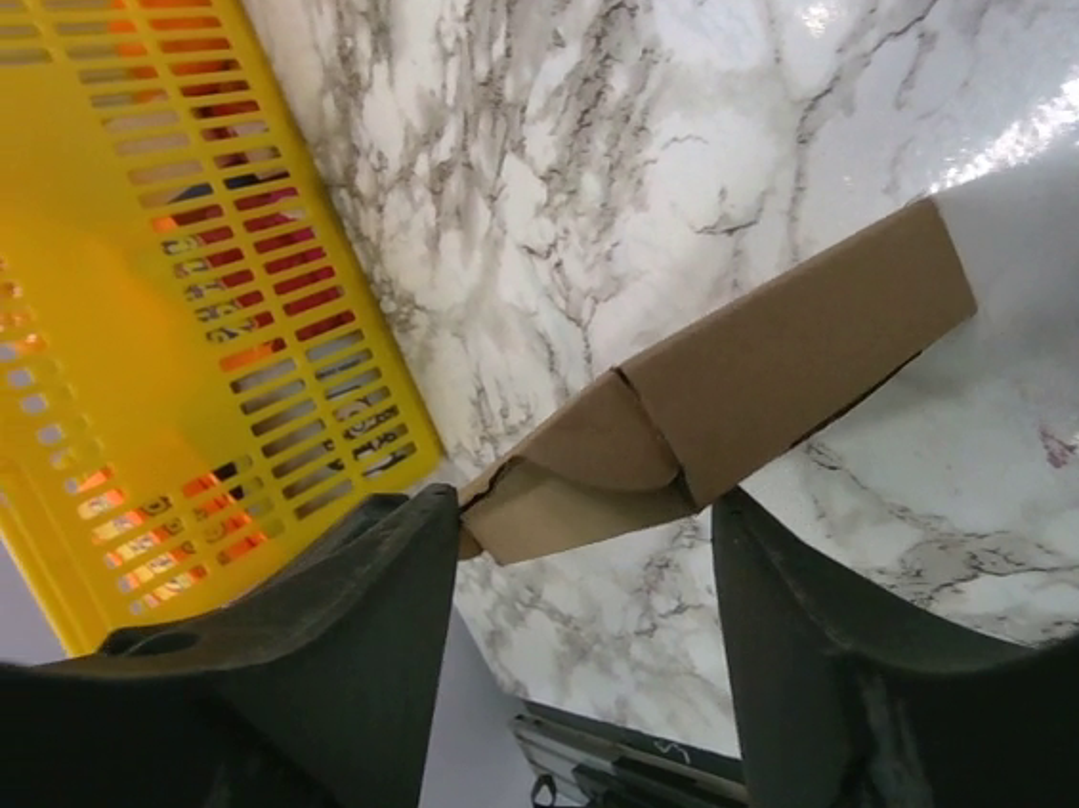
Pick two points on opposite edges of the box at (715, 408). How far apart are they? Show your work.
Actual size ≈ 2.6 cm
Endpoints: (674, 334), (751, 472)
Size in pixels = √((751 − 674)² + (472 − 334)²) = 158 px
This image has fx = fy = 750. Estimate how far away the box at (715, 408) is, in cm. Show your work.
Distance from the camera = focal length × actual size ÷ size in pixels = 750 × 2.6 ÷ 158 = 12.3 cm
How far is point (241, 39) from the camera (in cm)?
49.3
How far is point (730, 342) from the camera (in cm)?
12.5
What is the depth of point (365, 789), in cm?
9.3
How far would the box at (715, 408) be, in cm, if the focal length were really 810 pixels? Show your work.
Distance from the camera = focal length × actual size ÷ size in pixels = 810 × 2.6 ÷ 158 = 13.3 cm
